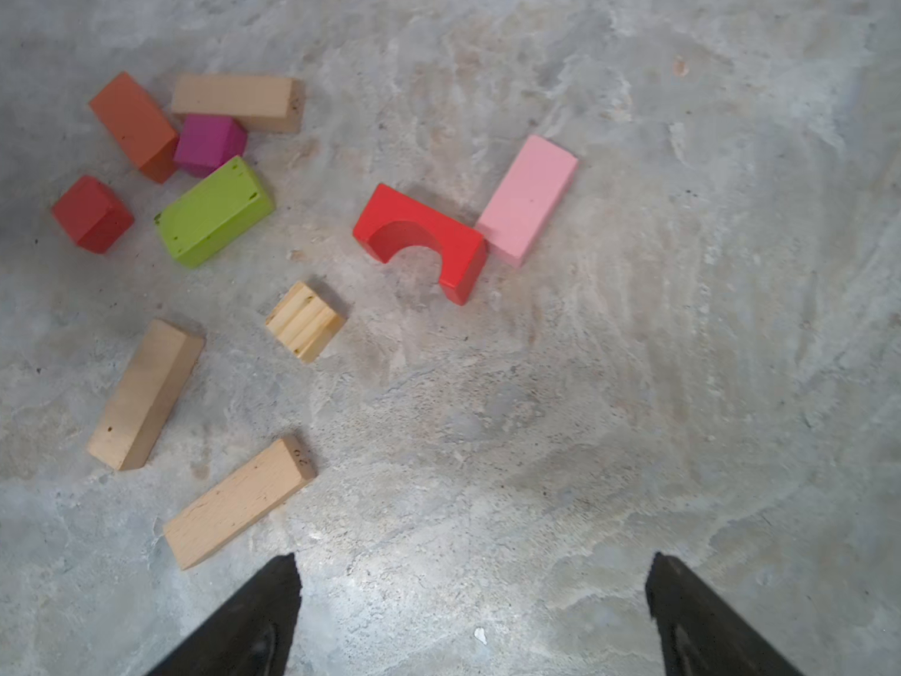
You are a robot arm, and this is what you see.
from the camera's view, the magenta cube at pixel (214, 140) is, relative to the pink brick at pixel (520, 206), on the left.
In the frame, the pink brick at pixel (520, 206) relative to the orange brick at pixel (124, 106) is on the right.
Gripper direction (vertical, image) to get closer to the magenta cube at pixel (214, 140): up.
